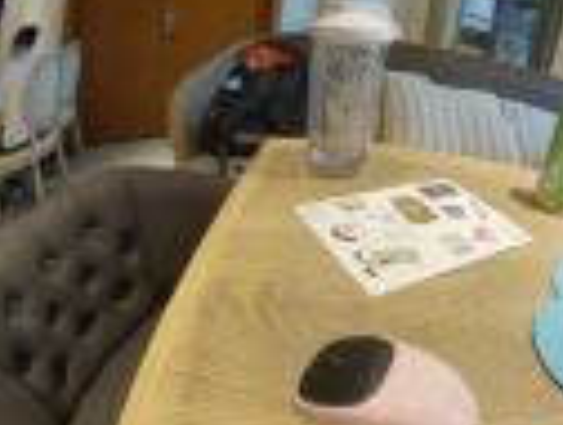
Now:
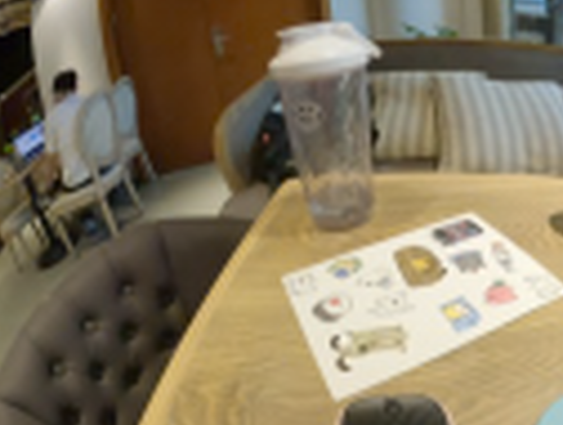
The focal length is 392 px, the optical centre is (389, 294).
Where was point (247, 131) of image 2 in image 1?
[200, 104]
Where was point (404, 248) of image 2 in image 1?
[398, 196]
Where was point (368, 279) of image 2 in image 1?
[375, 214]
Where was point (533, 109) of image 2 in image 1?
[471, 114]
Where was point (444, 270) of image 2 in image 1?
[435, 215]
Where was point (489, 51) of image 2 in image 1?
[433, 57]
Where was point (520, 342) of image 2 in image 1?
[506, 267]
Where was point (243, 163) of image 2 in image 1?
[192, 134]
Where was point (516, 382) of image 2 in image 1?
[510, 292]
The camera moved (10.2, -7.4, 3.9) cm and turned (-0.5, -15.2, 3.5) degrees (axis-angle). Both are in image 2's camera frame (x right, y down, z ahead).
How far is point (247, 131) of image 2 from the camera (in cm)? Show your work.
In image 1: (200, 104)
Lens distortion: too large to triangulate
Estimated depth ≈ 108.9 cm
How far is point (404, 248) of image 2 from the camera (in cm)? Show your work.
In image 1: (398, 196)
Lens distortion: small
Without the rotation = (398, 196) rotated by (0.5, 15.2, -3.5) degrees = (499, 185)
Shift in x = 499 - 404 = 95 px
Pixels from centre = 499 - 389 = 110 px
Depth = (focal length * move right - pixels from centre * move ahead) / shift = (392 * 10.2 - 110 * 3.9) / 95 = (3998.4 - 429) / 95 = 3569.4 / 95 = 37.6 cm
